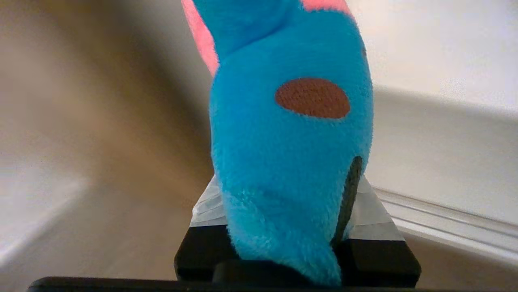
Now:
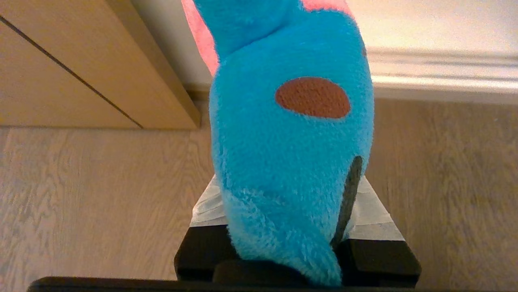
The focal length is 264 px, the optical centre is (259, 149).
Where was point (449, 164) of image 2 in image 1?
out of view
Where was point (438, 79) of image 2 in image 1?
[489, 246]
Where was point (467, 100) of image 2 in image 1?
out of view
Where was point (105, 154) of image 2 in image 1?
[181, 229]
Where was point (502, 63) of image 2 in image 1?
out of view
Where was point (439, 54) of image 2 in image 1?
[494, 221]
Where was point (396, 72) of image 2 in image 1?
[446, 228]
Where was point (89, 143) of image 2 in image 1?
[172, 216]
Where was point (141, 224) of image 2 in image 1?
out of view
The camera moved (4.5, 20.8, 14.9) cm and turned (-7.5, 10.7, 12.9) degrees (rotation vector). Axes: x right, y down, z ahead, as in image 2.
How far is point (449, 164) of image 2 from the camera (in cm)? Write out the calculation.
Match in image 1: out of view, so can't triangulate
Depth by eye ≈ 66.5 cm
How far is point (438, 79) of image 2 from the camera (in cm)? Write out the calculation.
Match in image 1: (489, 246)
Lens distortion: small
Corrected for the turn = (489, 246) rotated by (7.5, -10.7, -12.9) degrees = (419, 159)
Shift in y = 159 - 79 = 80 px
Pixels from centre = 159 - 149 = 10 px
Depth = (focal length * move down - pixels from centre * move ahead) / shift = (264 * 20.8 - 10 * 14.9) / 80 = (5491.2 - 149) / 80 = 5342.2 / 80 = 66.8 cm
